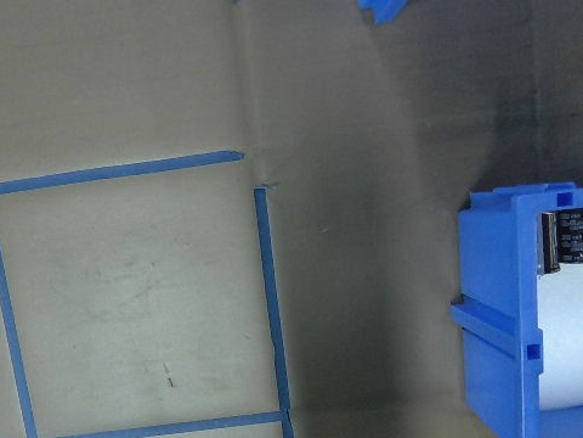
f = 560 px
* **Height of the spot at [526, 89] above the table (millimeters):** 0
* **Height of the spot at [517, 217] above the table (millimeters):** 116
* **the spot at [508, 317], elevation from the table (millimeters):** 86
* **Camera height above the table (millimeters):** 494
